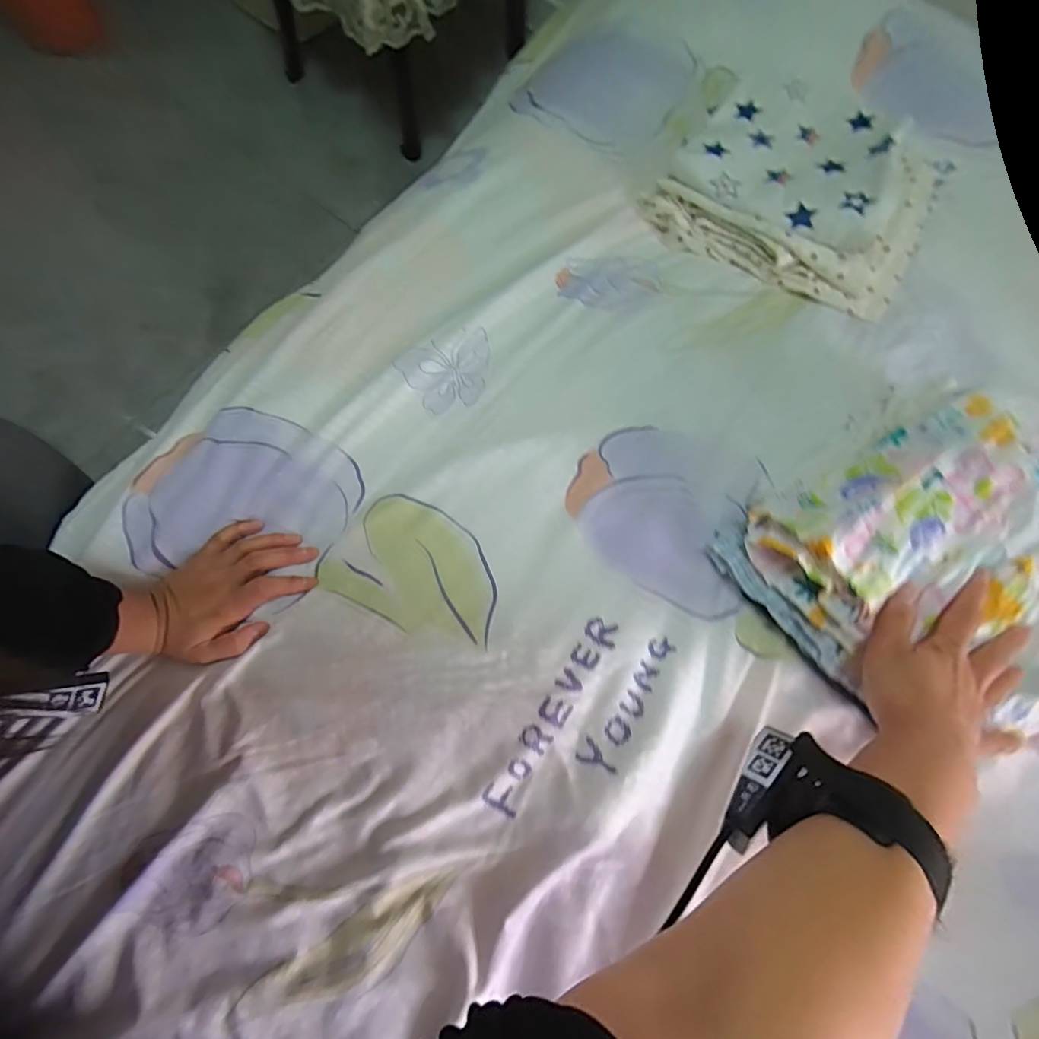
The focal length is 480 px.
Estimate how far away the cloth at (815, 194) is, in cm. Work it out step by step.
Endpoints: (679, 143), (917, 249)
Real span ≈ 25.8 cm
Apparent span = √((917 - 679)² + (249 - 143)²) = 261 px
Depth = focal length · real span / apparent span = 480 · 25.8 / 261 = 47.4 cm
